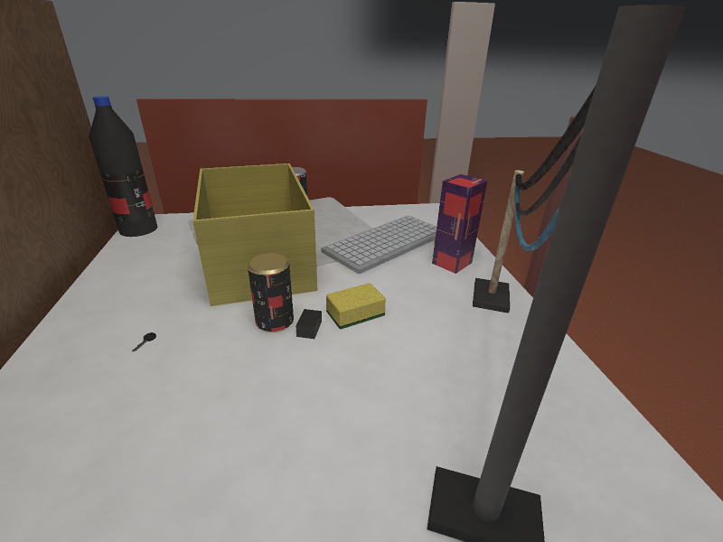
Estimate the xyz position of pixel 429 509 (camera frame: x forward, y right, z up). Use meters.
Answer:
(0.424, 0.073, -0.254)

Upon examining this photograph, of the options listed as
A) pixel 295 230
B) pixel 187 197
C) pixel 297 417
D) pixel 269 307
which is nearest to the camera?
pixel 297 417

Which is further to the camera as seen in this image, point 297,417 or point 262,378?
point 262,378

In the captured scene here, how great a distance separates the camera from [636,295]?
220.5 cm

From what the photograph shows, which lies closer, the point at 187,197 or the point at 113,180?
the point at 113,180

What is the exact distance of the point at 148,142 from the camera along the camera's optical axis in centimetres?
128.0

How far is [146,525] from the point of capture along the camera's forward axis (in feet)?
1.35

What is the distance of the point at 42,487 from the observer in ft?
1.45

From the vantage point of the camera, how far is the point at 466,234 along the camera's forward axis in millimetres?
826

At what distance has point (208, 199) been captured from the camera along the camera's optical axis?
36.51 inches

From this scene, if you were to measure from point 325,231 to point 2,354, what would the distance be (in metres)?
0.66

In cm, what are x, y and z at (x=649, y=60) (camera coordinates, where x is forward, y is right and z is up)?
(19.4, 14.0, 10.3)

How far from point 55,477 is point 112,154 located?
26.71 inches

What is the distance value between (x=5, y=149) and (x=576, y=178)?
2.860 ft

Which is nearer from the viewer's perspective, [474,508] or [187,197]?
[474,508]

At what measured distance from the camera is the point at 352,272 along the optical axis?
85.6 centimetres

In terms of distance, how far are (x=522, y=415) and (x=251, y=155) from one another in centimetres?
125.2

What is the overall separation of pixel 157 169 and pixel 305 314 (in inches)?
37.79

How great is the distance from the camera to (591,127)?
22.0 centimetres

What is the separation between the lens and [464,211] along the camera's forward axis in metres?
0.79

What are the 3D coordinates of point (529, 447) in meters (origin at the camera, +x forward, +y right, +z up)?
(0.499, 0.210, -0.221)

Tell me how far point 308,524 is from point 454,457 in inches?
7.30

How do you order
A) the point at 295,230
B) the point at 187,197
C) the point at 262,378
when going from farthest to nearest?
1. the point at 187,197
2. the point at 295,230
3. the point at 262,378
